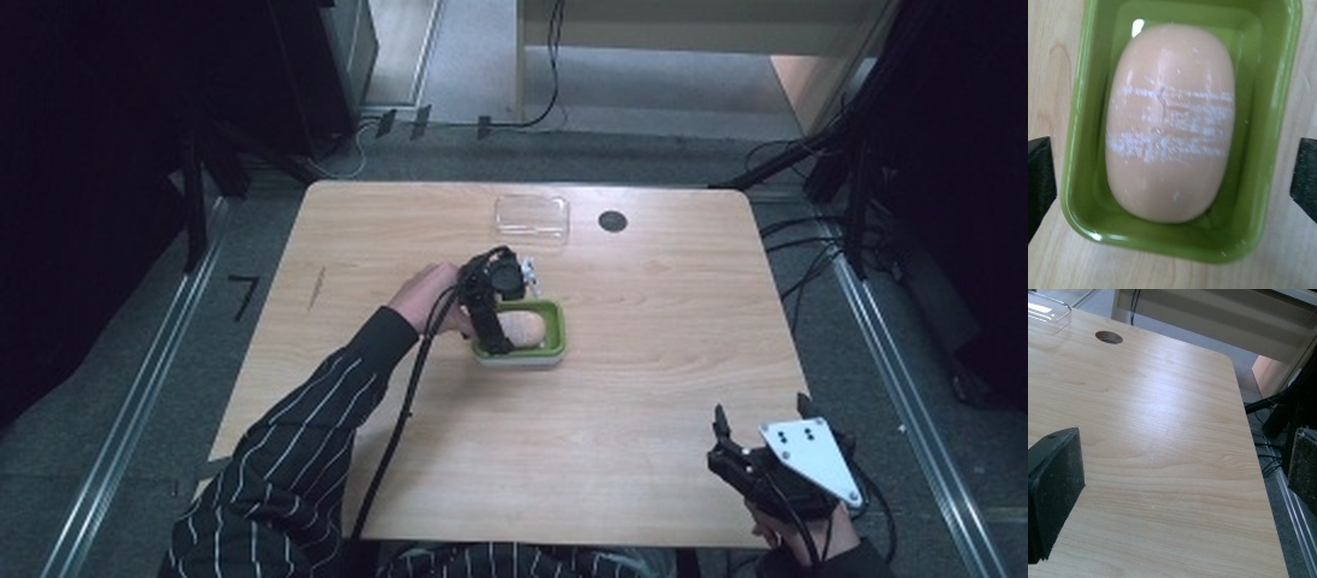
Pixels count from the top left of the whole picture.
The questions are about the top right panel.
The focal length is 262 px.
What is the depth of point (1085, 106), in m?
0.12
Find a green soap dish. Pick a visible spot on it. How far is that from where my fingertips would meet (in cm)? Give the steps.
Where the fingertips would meet: at (1170, 159), depth ≈ 11.2 cm
Green soap dish: at (1084, 149), depth ≈ 11.9 cm
Ahead = object depth - fingertip depth = 11.9 - 11.2 = 0.7 cm
Right of the fingertips ≈ -3.9 cm
Down from the fingertips ≈ -0.4 cm
Total distance = √(ahead² + right² + down²) = √(0.7² + (-3.9)² + (-0.4)²) = 4.0 cm
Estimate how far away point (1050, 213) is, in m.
0.16
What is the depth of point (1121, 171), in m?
0.12
